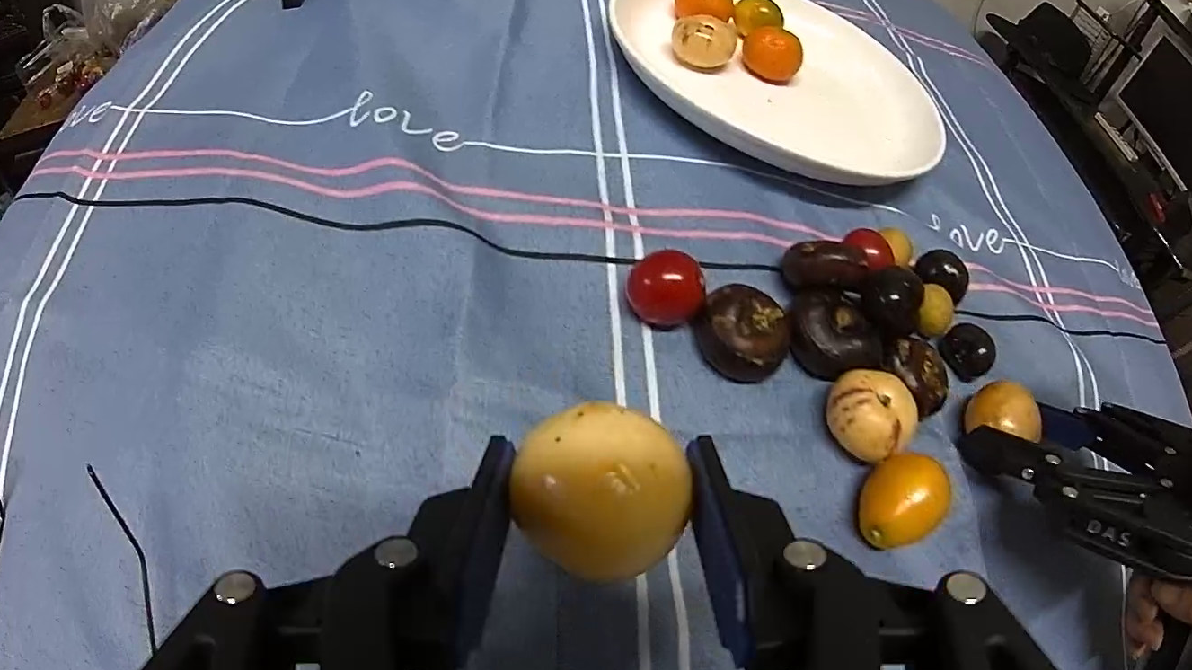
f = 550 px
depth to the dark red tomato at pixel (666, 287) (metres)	0.224
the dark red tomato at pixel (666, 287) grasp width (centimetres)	3.3
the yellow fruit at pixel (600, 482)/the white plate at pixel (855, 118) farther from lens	white plate
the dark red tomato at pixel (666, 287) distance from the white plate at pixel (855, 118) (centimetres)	24.7
